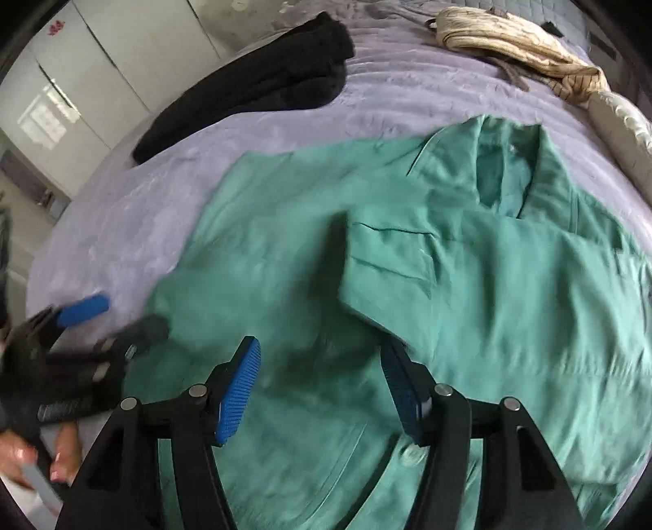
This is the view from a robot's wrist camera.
farther from lens, point x=198, y=220 or point x=255, y=312 ... Point x=198, y=220.
lens-to-point x=200, y=211 distance ... 0.245 meters.
point x=200, y=211 distance from point x=255, y=312 ... 0.145 meters.
point x=239, y=149 distance from point x=319, y=109 ... 0.119 meters.
point x=351, y=120 distance from lens ... 0.265 meters.
estimated depth of point x=212, y=150 ... 0.284 meters.
range to point x=239, y=149 ... 0.271 meters.
